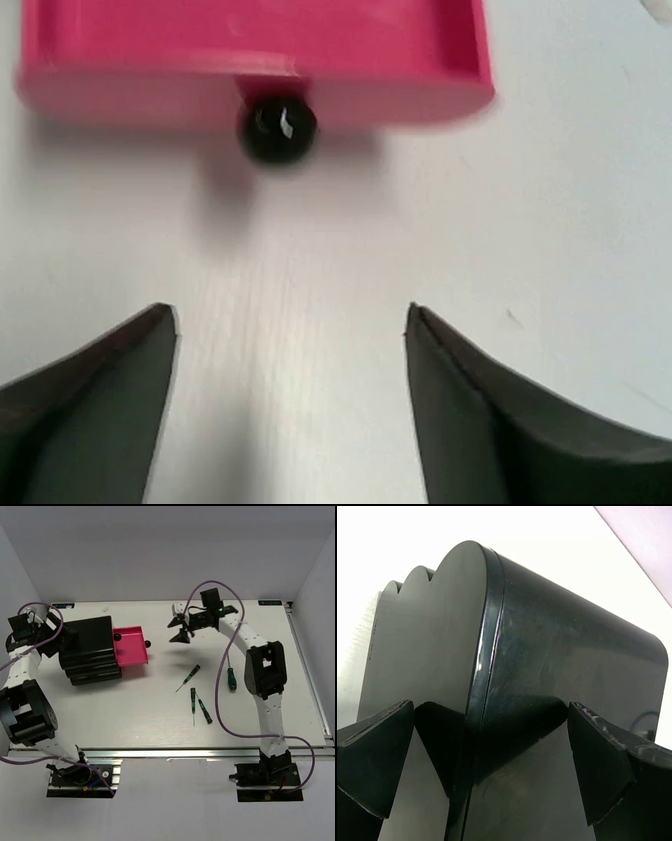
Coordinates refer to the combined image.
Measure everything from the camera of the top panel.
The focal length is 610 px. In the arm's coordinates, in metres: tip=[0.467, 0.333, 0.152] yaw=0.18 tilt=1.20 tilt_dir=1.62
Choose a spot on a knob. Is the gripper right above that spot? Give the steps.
Knob: at (277, 131)
Where the gripper would land: (203, 368)
Error right in the picture ≈ 0.011 m
Error up in the picture ≈ 0.080 m
Picture right, in the arm's axes = (cos(yaw), sin(yaw)) = (cos(0.18), sin(0.18)) = (0.984, 0.179)
Picture up, in the arm's axes = (-sin(yaw), cos(yaw)) = (-0.179, 0.984)
Move = error right × picture right + error up × picture up = 0.011 × (0.984, 0.179) + 0.080 × (-0.179, 0.984) = (-0.003, 0.081) m
Target = tip + move = (0.467, 0.333) + (-0.003, 0.081) = (0.464, 0.414) m
Distance to move = √((-0.003)² + 0.081²) = 0.081 m
Lined up (within 0.02 m)? 0.081 ≥ 0.02, so no
